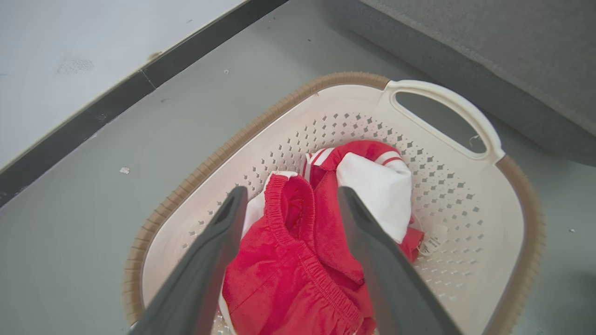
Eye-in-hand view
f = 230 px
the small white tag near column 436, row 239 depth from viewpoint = 25.0 cm
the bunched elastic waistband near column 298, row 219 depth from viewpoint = 26.0 cm
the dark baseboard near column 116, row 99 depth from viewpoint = 37.6 cm
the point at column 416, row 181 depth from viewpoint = 25.4 cm
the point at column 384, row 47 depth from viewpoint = 35.9 cm
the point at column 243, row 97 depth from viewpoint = 40.4 cm
